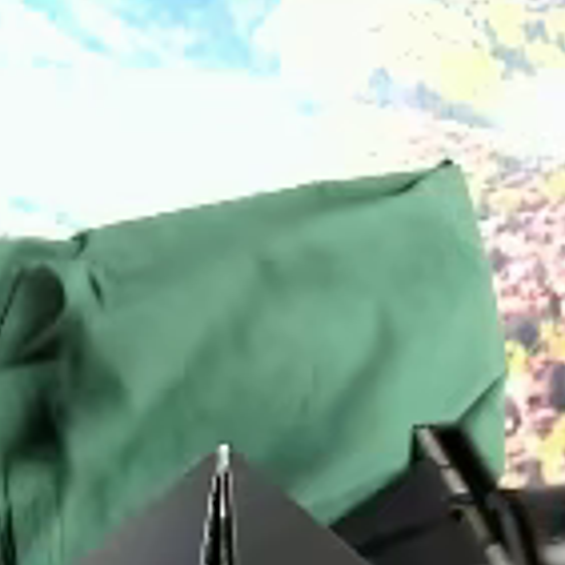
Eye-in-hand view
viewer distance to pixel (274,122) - 56.5 cm.
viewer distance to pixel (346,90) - 59.0 cm.
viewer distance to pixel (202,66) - 54.3 cm.
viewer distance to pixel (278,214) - 54.7 cm.
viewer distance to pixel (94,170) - 51.1 cm.
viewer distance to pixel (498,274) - 64.7 cm.
